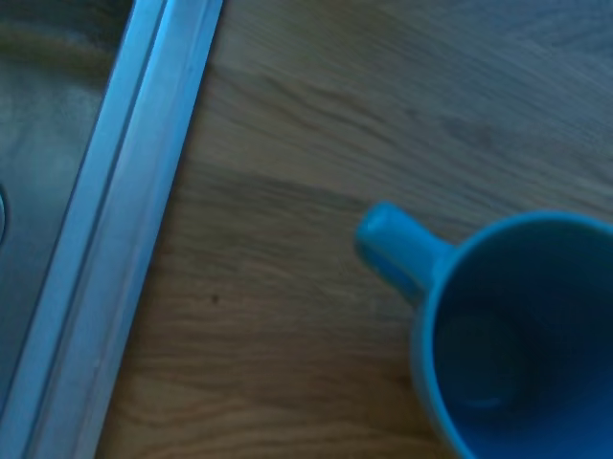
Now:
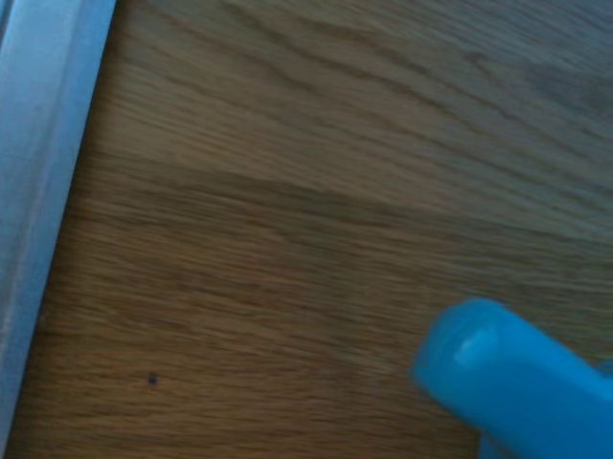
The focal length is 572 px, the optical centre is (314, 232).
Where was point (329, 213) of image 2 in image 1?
[322, 203]
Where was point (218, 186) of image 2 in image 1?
[256, 185]
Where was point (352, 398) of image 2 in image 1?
[335, 313]
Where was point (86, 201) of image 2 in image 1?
[180, 190]
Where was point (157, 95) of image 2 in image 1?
[221, 129]
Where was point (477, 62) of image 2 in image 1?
[413, 115]
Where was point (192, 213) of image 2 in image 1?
[241, 200]
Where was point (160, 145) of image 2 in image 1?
[222, 159]
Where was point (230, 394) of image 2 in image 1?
[261, 308]
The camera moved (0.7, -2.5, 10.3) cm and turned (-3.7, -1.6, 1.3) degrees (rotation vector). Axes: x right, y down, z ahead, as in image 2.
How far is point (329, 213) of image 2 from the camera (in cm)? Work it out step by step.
In image 1: (322, 203)
Lens distortion: small
Without the rotation = (322, 203) rotated by (3.7, 1.6, -1.3) degrees = (337, 165)
Shift in y = 165 - 213 = -48 px
Pixels from centre = 165 - 232 = -67 px
Depth = (focal length * move down - pixels from centre * move ahead) / shift = (572 * (-2.5) - (-67) * 10.3) / (-48) = (-1430 - (-690.1)) / (-48) = -739.9 / (-48) = 15.4 cm
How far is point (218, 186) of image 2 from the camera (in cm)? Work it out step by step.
In image 1: (256, 185)
Lens distortion: small
Without the rotation = (256, 185) rotated by (3.7, 1.6, -1.3) degrees = (270, 149)
Shift in x = 270 - 218 = 52 px
Pixels from centre = 270 - 314 = -44 px
Depth = (focal length * move right - pixels from centre * move ahead) / shift = (572 * 0.7 - (-44) * 10.3) / 52 = (400.4 - (-453.2)) / 52 = 853.6 / 52 = 16.4 cm
